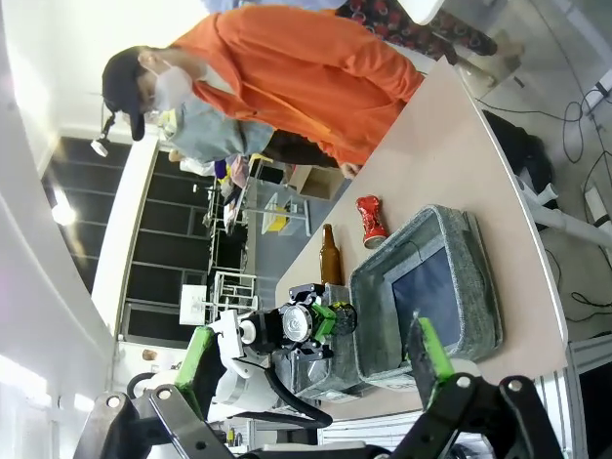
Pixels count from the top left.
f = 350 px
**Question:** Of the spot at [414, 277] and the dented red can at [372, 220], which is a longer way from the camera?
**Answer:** the dented red can at [372, 220]

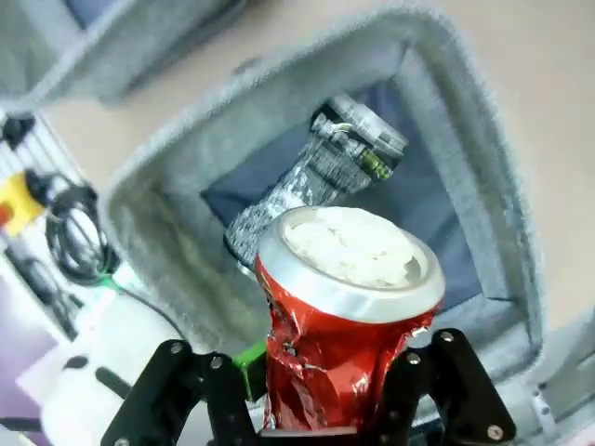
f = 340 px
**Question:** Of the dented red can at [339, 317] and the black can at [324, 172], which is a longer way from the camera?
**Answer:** the black can

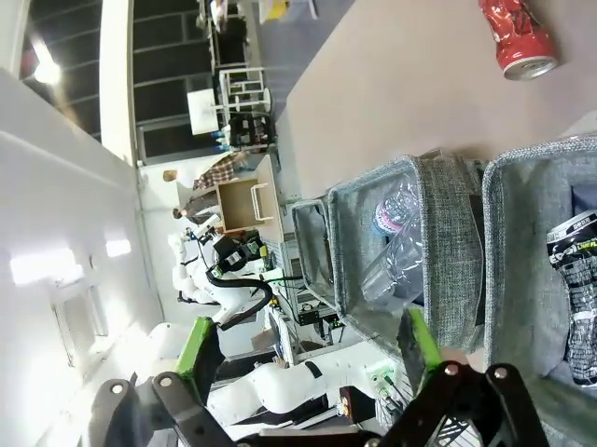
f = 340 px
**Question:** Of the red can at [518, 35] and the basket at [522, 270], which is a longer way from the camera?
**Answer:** the basket

